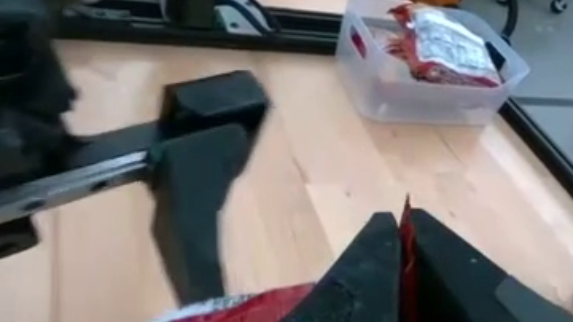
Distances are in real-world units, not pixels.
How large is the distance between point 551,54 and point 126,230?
10.706 feet

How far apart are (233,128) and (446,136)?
0.42 metres

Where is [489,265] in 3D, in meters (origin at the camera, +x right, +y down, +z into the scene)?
(0.031, 0.016, 0.076)

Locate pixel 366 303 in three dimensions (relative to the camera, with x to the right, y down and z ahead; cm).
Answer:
(1.0, 1.8, 6.6)

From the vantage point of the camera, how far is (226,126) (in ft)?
0.58

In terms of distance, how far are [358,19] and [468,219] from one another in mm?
238

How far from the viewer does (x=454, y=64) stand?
53.3cm

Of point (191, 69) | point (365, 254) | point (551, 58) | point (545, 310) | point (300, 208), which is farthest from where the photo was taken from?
point (551, 58)

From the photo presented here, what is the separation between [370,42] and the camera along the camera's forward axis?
0.52 m

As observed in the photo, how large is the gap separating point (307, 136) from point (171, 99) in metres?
0.33

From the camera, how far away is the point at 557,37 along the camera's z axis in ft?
10.77

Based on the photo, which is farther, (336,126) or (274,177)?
(336,126)

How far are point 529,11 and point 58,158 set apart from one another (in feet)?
12.94

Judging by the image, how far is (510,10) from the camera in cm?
301.4

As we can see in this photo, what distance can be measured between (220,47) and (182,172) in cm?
42.4

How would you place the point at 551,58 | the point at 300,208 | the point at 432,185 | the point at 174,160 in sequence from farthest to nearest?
the point at 551,58 → the point at 432,185 → the point at 300,208 → the point at 174,160

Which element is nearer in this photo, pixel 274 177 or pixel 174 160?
pixel 174 160

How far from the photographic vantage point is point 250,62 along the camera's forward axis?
1.860 feet

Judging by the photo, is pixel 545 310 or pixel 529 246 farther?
pixel 529 246

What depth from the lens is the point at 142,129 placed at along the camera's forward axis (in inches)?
7.36

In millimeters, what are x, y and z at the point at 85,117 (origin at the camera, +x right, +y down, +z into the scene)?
(-165, -37, 444)

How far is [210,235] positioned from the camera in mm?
167

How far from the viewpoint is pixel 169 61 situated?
20.93 inches
